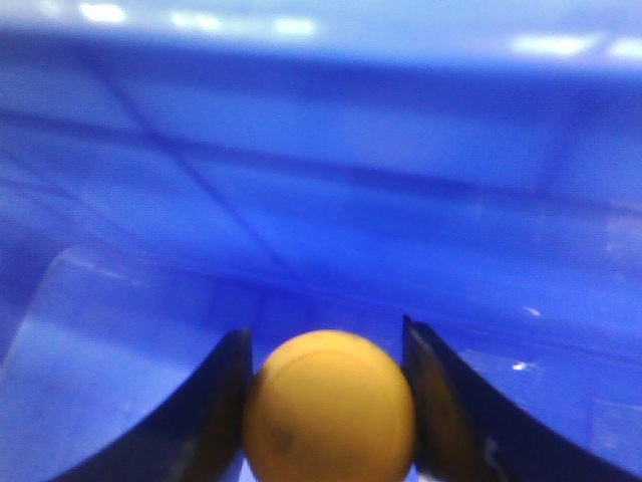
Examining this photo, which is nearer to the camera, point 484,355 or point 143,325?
point 484,355

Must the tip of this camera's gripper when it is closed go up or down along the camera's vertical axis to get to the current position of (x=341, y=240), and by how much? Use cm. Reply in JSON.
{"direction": "up", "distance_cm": 2.9}

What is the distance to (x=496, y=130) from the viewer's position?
6.5 centimetres

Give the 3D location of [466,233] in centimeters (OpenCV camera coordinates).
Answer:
(2.9, 0.1, 10.1)

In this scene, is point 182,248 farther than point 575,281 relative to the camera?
Yes

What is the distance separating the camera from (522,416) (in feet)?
0.25

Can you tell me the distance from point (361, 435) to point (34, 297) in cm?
18.0

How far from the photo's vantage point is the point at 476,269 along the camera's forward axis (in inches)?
4.70

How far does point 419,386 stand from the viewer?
0.319 feet

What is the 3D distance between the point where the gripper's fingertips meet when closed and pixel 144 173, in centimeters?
6.3

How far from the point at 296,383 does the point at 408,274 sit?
0.179ft

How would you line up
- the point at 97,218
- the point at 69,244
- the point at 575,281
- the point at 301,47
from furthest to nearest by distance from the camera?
the point at 69,244 → the point at 97,218 → the point at 575,281 → the point at 301,47

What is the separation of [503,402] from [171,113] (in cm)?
7.5

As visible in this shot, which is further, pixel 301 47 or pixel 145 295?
pixel 145 295

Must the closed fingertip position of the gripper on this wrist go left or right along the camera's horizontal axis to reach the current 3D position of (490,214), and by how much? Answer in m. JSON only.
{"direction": "right", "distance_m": 0.029}

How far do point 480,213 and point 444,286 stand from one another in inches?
2.12

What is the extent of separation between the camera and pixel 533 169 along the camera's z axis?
72 mm

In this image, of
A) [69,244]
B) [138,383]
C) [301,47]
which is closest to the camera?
[301,47]

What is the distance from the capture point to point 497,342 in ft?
0.57

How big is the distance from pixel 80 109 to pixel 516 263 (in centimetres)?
9.6

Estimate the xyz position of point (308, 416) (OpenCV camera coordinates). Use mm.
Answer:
(-3, 35, 93)

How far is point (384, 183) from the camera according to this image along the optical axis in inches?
3.48

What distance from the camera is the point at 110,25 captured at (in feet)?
0.24

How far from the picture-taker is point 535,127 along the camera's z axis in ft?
0.21

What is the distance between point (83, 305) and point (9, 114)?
120 mm

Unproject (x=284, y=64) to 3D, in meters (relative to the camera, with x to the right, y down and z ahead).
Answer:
(-0.005, -0.022, 0.064)

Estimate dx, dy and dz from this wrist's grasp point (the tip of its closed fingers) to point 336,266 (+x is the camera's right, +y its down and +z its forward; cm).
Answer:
(0.3, -2.1, 3.4)
